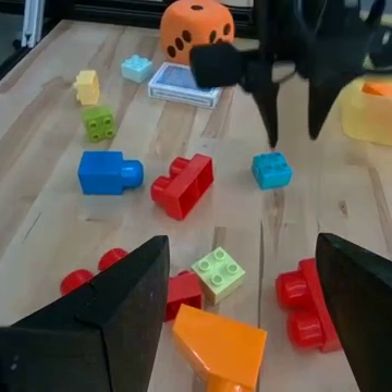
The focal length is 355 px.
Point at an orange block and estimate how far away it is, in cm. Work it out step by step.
Location: (221, 347)
Edges: (176, 344), (261, 361)
Apparent span = sqrt((261 - 176)^2 + (361 - 344)^2) = 87 px
Actual span ≈ 5.8 cm
Depth = focal length * actual span / apparent span = 355 * 5.8 / 87 = 23.7 cm
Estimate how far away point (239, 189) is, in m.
0.371
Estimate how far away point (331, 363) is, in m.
0.259
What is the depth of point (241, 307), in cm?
28.4
